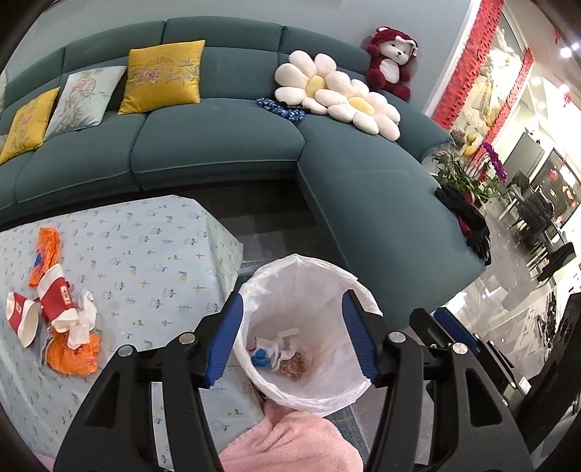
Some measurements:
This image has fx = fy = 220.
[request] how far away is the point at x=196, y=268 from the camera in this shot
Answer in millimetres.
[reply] 351 millimetres
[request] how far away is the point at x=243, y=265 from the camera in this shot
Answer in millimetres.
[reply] 874 millimetres
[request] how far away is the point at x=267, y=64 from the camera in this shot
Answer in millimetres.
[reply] 1010 millimetres
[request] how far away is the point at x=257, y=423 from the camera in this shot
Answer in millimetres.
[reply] 220 millimetres
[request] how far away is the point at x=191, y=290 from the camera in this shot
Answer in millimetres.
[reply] 325 millimetres
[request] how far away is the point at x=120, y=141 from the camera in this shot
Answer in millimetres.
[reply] 613 millimetres
